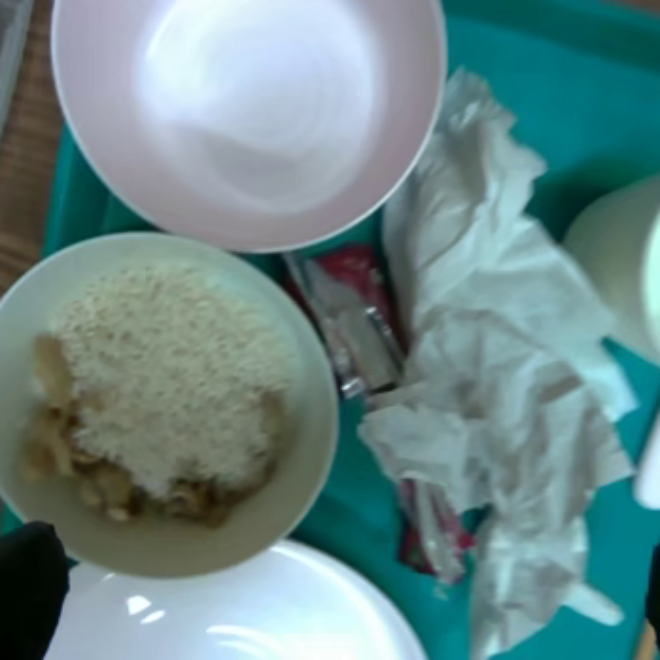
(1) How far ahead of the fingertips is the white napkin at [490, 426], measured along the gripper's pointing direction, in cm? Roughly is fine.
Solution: 8 centimetres
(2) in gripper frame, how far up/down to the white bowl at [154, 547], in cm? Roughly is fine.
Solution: down: 9 centimetres
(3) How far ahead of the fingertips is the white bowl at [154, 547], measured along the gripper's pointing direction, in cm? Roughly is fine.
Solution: 9 centimetres
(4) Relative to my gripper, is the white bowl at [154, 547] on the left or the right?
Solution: left
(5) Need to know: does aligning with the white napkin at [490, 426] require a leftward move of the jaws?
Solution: no
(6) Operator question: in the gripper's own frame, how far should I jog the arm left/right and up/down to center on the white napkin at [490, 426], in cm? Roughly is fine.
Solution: right: 4 centimetres and down: 3 centimetres
